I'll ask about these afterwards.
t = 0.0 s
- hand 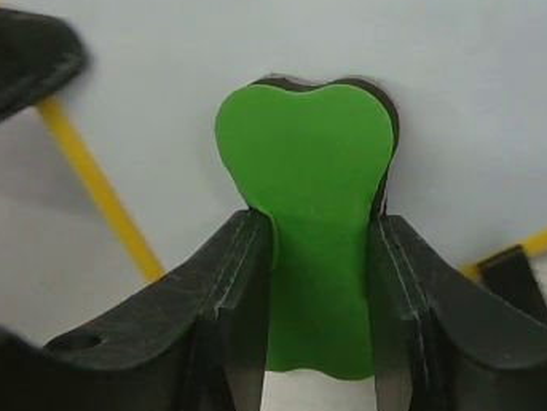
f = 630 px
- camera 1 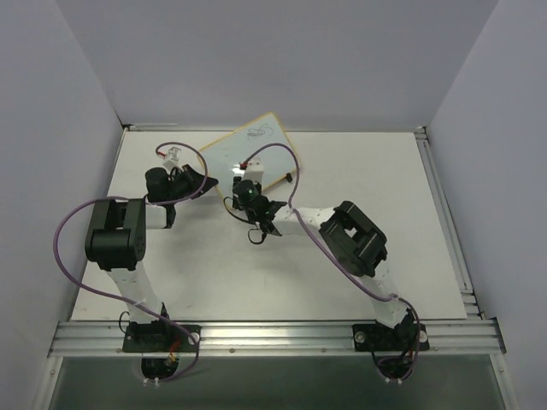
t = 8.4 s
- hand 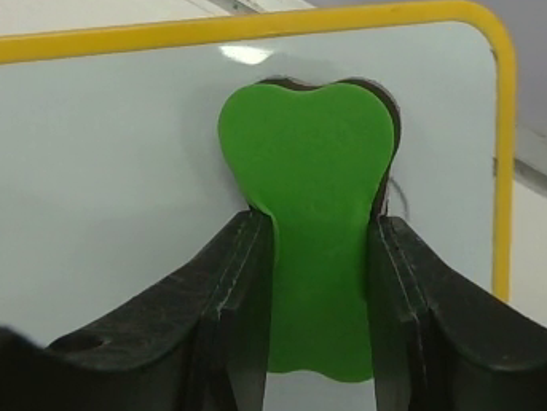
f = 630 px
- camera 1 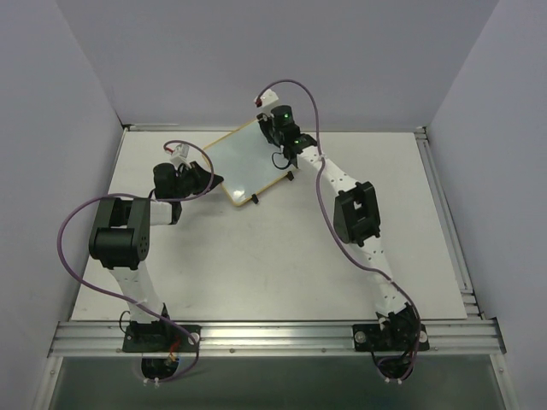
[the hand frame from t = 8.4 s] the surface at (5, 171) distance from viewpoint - 15 cm
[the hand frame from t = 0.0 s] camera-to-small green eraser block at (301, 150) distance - 13 cm
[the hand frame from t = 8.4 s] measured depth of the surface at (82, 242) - 16 cm
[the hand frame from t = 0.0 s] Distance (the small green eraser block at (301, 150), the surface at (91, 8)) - 6 cm
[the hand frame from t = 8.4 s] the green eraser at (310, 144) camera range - 13 cm
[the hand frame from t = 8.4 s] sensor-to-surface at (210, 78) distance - 15 cm
